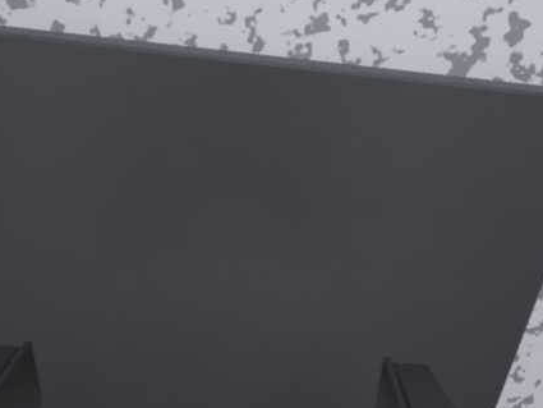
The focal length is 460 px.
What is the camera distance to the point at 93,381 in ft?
0.43

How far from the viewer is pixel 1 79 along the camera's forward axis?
0.326 feet

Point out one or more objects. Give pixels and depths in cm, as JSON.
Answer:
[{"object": "box", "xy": [207, 221], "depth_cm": 11.3}]

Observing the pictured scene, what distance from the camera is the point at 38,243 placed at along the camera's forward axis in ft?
0.38

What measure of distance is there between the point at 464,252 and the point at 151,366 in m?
0.09

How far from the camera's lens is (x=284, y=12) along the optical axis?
0.12 metres

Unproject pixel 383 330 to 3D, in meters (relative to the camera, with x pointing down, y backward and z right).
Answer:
(0.035, -0.127, 0.031)

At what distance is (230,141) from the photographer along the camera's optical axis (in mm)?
106

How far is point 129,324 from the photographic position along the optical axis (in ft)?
0.41

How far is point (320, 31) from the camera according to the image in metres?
0.12

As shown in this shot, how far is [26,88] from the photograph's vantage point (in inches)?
3.95

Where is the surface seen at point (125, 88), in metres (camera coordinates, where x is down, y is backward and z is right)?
(-0.026, -0.101, -0.032)

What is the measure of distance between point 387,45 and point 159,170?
2.66 inches

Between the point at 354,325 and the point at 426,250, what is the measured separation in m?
0.03
